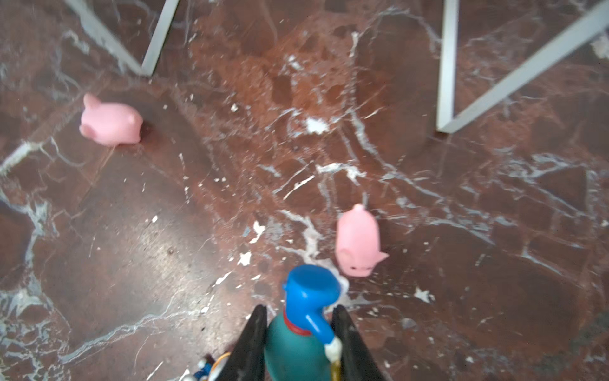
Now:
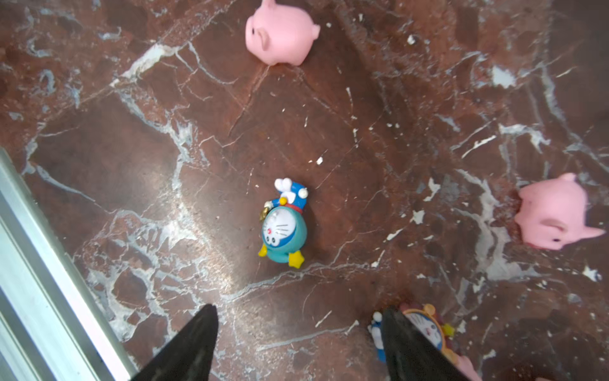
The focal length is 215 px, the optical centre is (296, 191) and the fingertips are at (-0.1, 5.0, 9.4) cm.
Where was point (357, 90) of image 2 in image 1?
[189, 155]
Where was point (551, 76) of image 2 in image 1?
[360, 118]
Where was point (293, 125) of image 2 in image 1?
[133, 191]
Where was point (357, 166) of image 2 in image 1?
[188, 220]
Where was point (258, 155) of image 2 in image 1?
[102, 221]
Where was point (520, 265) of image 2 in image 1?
[348, 294]
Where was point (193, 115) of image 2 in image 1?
[49, 195]
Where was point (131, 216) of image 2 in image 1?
out of view
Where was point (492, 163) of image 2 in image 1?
[312, 201]
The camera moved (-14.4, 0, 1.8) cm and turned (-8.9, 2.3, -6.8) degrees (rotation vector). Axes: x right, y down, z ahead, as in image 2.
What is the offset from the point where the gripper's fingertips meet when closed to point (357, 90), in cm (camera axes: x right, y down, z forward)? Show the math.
Match in image 1: (189, 155)
Lens distortion: small
With the camera's turn undone = (189, 155) rotated by (8.9, -2.3, 6.8) degrees = (180, 104)
Disparity in x = 180 − 357 = -177 px
Pixels from centre = 180 − 296 = -116 px
Depth = (focal length × move right − pixels from centre × move ahead) / disparity = (215 × (-14.4) − (-116) × 1.8) / (-177) = (-3096 − (-208.8)) / (-177) = -2887.2 / (-177) = 16.3 cm
Right of the camera ≈ 4.7 cm
Down from the camera ≈ -7.2 cm
From the fingertips = (right, down, depth) − fingertips = (4.7, -7.2, 16.3) − (-0.1, 5.0, 9.4) = (4.8, -12.2, 6.9) cm
Is that point where the fingertips would close? no
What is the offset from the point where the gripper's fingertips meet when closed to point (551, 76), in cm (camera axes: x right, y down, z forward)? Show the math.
Match in image 1: (360, 118)
Lens distortion: small
With the camera's turn undone = (360, 118) rotated by (8.9, -2.3, 6.8) degrees = (365, 88)
Disparity in x = 365 − 551 = -186 px
Pixels from centre = 365 − 296 = 69 px
Depth = (focal length × move right − pixels from centre × move ahead) / disparity = (215 × (-14.4) − 69 × 1.8) / (-186) = (-3096 − 124.2) / (-186) = -3220.2 / (-186) = 17.3 cm
Right of the camera ≈ 20.6 cm
Down from the camera ≈ -8.7 cm
From the fingertips = (right, down, depth) − fingertips = (20.6, -8.7, 17.3) − (-0.1, 5.0, 9.4) = (20.7, -13.7, 7.9) cm
Is that point where the fingertips would close? no
